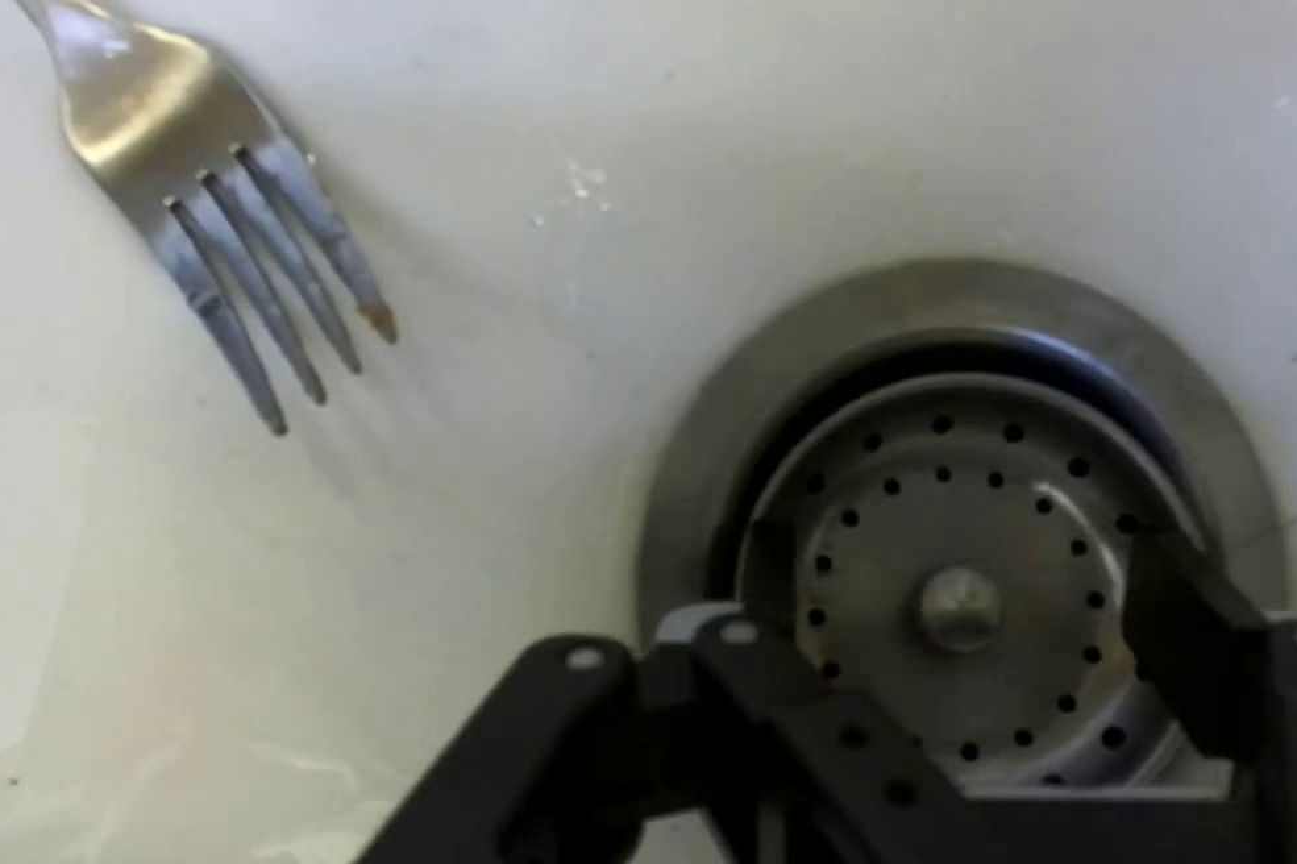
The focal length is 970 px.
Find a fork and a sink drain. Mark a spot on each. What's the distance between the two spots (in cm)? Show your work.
Fork: at (192, 160), depth: about 14.8 cm
Sink drain: at (960, 423), depth: about 16.6 cm
Offset in the image plane: about 12.7 cm
Depth offset = 16.6 - 14.8 = 1.8 cm
Total distance = sqrt(offset in the image plane^2 + depth offset^2) = sqrt(12.7^2 + 1.8^2) = 12.8 cm
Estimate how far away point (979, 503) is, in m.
0.166
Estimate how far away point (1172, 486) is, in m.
0.166
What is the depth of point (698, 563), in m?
0.157
